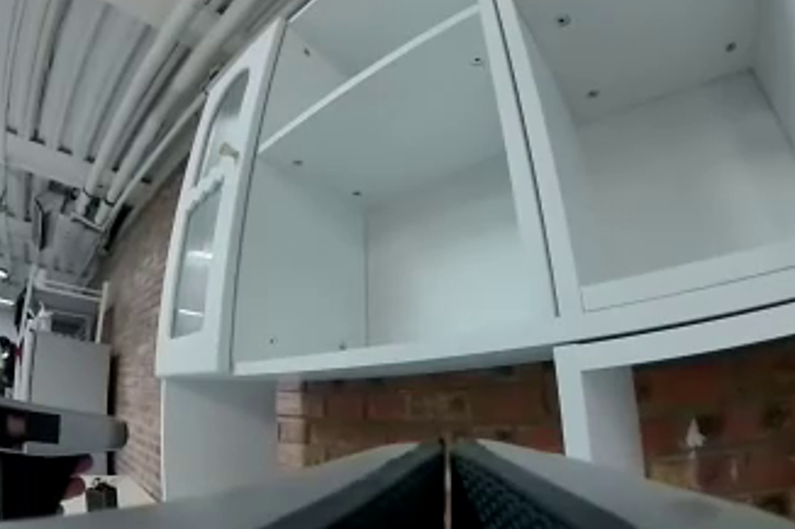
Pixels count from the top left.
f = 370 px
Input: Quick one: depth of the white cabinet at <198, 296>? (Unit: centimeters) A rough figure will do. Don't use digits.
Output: Fifty centimetres.
